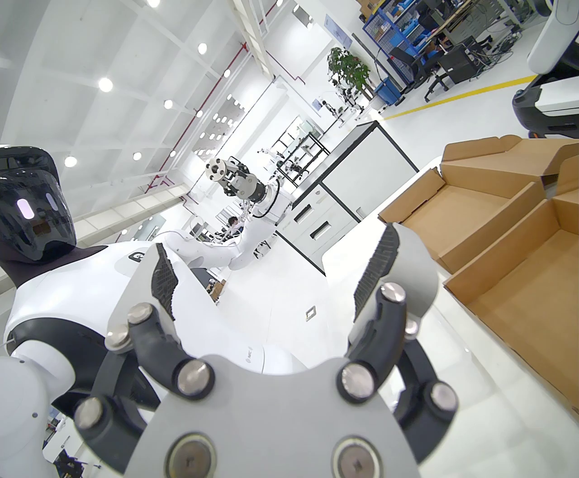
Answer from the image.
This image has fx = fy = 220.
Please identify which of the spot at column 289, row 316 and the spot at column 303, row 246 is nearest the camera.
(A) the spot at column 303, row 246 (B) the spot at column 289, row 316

A

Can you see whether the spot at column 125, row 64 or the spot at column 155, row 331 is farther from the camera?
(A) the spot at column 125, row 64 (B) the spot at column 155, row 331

A

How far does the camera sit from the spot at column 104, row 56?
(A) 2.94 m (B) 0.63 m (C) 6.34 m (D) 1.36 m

A

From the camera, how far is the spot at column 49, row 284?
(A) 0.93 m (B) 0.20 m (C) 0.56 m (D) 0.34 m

D

